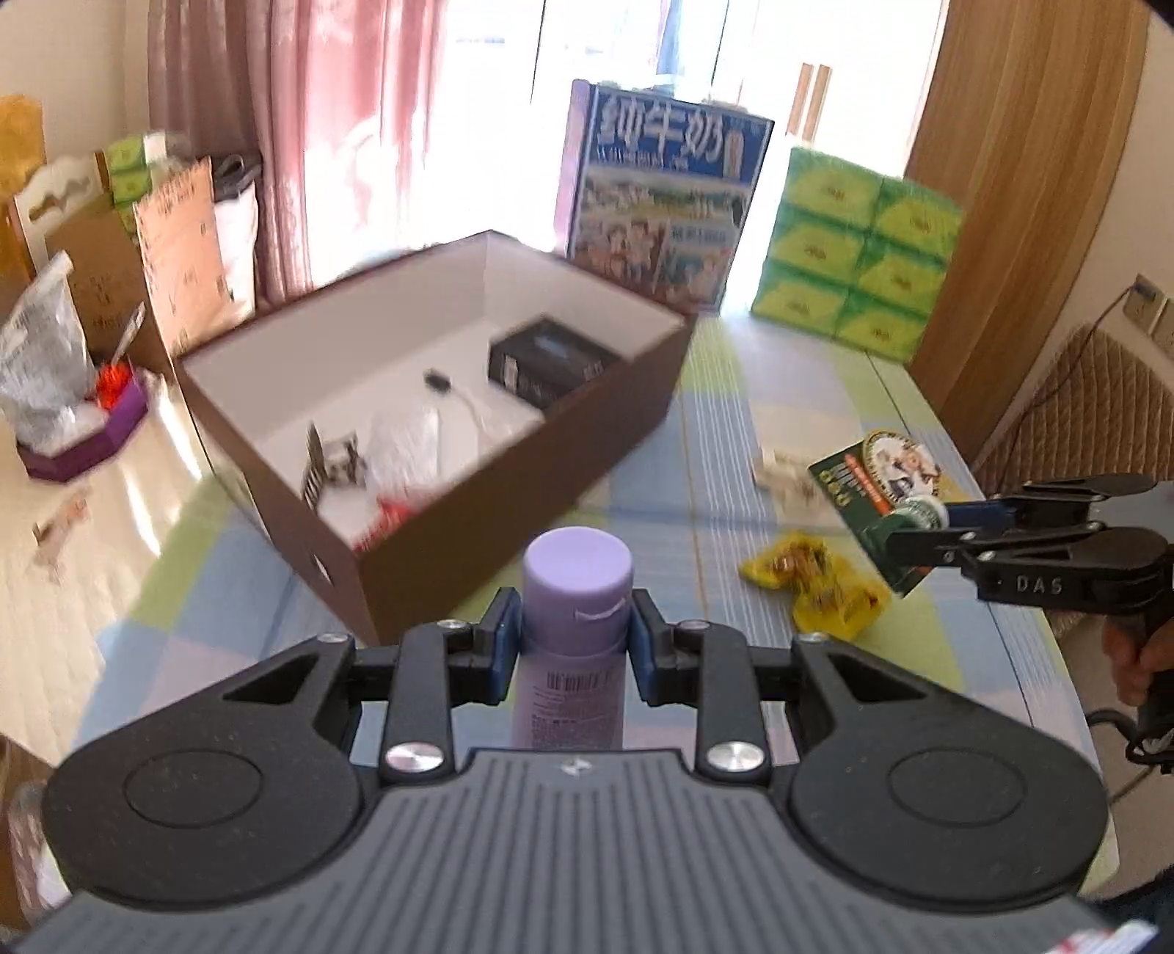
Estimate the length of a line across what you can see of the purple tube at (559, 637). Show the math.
True size ≈ 2.5 cm
Opposite edges: (522, 635), (625, 642)
Size in pixels = √((625 - 522)² + (642 - 635)²) = 103 px
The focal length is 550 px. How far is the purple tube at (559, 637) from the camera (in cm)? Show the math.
Distance = focal length × true size / size in pixels = 550 × 2.5 / 103 = 13.3 cm
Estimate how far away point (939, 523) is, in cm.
23.1
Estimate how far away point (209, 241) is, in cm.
102.9
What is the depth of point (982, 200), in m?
0.615
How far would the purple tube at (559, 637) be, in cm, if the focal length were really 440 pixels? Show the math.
Distance = focal length × true size / size in pixels = 440 × 2.5 / 103 = 10.7 cm
